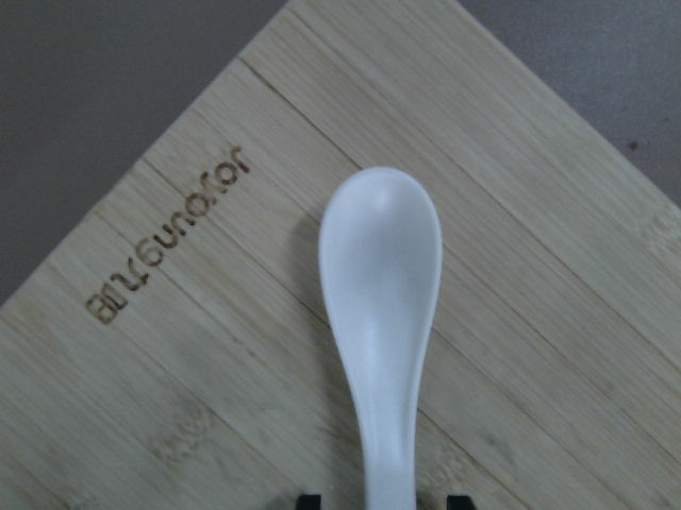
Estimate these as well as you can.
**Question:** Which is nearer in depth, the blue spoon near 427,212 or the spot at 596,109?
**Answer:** Not in view.

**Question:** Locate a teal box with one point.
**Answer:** No teal box in view.

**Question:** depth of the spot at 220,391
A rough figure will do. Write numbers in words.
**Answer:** Six inches.

